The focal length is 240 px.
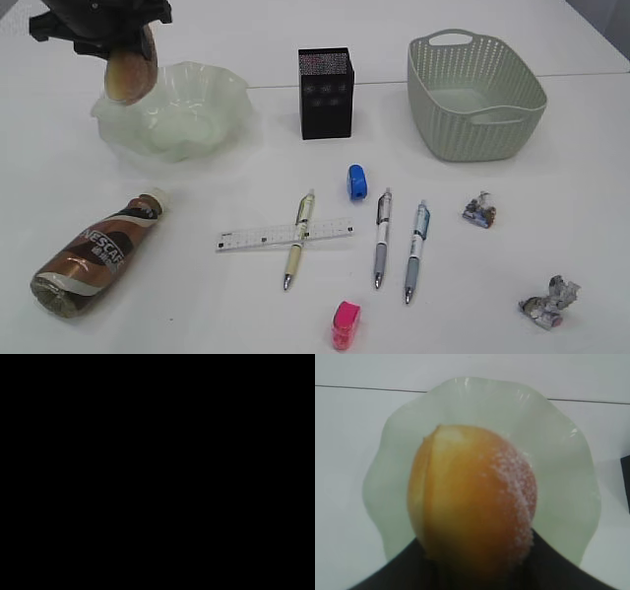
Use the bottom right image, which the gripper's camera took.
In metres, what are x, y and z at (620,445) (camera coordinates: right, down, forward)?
(0.192, -0.023, 0.318)

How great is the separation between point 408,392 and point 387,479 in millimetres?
124

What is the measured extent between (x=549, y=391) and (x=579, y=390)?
0.042 m

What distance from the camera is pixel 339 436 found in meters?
0.280

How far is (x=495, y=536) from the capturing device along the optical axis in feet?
0.213

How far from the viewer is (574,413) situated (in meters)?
0.321

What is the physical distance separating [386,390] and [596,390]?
277 millimetres

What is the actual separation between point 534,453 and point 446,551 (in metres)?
0.230

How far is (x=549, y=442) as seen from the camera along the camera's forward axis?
271mm

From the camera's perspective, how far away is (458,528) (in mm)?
64

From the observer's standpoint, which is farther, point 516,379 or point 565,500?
point 516,379

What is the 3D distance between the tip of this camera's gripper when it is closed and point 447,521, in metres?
0.060

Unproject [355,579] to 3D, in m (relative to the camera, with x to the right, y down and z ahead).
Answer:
(-0.118, 0.117, 0.247)

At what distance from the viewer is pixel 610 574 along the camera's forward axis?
0.276 meters

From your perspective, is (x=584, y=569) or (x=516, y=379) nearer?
(x=584, y=569)

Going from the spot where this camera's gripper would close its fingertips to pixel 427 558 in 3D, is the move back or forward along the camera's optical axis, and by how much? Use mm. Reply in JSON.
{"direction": "back", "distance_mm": 43}

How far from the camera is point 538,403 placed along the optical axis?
0.264m

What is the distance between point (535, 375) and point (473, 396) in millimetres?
113

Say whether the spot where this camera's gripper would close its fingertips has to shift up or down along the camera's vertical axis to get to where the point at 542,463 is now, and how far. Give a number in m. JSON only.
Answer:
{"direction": "up", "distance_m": 0.032}

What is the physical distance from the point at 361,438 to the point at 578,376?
0.293 metres

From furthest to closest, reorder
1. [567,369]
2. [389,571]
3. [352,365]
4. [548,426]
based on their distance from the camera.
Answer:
[567,369] → [352,365] → [548,426] → [389,571]

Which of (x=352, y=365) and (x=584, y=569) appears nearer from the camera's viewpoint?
(x=584, y=569)

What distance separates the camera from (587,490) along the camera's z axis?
0.243 metres

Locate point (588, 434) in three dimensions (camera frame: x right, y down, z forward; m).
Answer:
(0.149, -0.038, 0.316)

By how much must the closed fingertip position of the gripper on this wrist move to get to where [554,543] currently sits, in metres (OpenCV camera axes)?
(0.077, 0.046, 0.118)

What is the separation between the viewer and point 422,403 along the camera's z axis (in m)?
0.251

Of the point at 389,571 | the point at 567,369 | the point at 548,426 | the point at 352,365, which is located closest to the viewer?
the point at 389,571
